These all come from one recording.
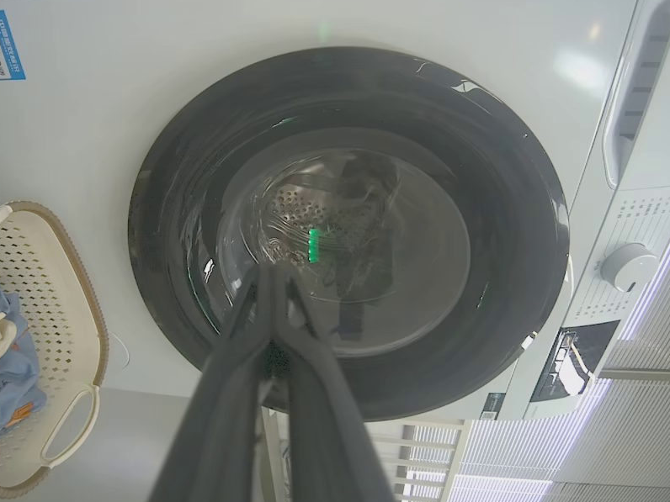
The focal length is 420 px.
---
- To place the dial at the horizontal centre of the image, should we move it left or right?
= left
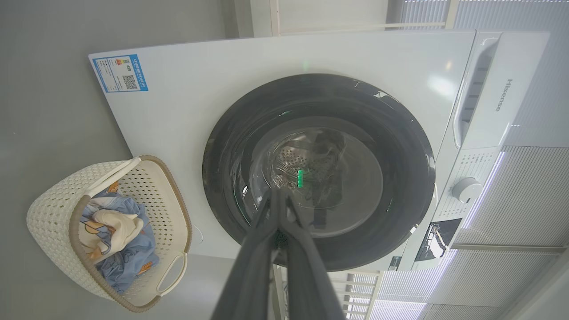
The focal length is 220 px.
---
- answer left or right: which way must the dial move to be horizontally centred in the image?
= left
